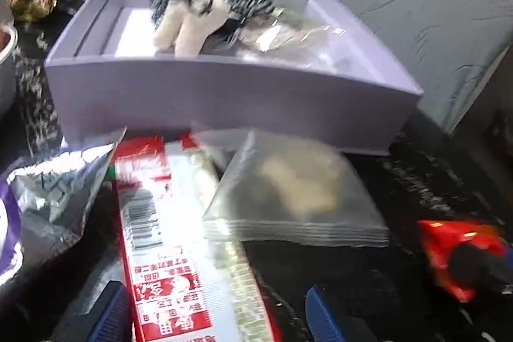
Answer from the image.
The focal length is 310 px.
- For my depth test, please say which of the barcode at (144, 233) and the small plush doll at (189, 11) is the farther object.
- the small plush doll
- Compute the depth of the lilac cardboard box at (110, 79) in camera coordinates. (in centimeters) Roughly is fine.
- approximately 14 centimeters
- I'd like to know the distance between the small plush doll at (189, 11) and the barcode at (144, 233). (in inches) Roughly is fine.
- approximately 6 inches
